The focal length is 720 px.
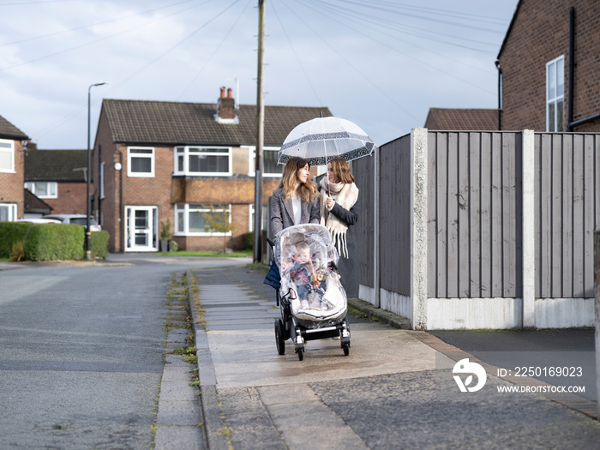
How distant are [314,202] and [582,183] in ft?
10.3

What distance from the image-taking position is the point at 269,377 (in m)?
5.74

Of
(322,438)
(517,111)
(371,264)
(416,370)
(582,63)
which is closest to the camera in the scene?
(322,438)

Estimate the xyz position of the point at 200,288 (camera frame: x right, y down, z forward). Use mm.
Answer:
(-1938, 1231, 14055)

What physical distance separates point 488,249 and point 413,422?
12.8 ft

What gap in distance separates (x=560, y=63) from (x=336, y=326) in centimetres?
1166

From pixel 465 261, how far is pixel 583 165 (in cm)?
170

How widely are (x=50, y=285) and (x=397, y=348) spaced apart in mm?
10894

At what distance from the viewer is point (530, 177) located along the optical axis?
7.80 metres

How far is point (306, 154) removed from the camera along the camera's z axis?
796 centimetres

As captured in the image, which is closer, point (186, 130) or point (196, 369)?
point (196, 369)

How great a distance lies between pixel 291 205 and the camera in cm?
693

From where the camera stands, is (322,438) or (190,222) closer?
(322,438)

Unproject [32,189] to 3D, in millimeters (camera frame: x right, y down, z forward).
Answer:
(-23531, -3087, 63625)

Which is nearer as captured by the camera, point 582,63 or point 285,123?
point 582,63

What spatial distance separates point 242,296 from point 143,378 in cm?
621

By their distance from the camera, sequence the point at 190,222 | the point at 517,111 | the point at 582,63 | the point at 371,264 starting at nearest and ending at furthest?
the point at 371,264
the point at 582,63
the point at 517,111
the point at 190,222

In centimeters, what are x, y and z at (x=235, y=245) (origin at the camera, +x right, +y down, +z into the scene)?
(-353, 112, 3953)

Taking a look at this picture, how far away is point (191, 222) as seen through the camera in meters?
39.4

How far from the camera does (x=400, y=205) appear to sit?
8.23 metres

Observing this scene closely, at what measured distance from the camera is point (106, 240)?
102 ft

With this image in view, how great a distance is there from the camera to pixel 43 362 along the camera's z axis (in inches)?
268

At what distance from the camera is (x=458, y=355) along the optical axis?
6203mm
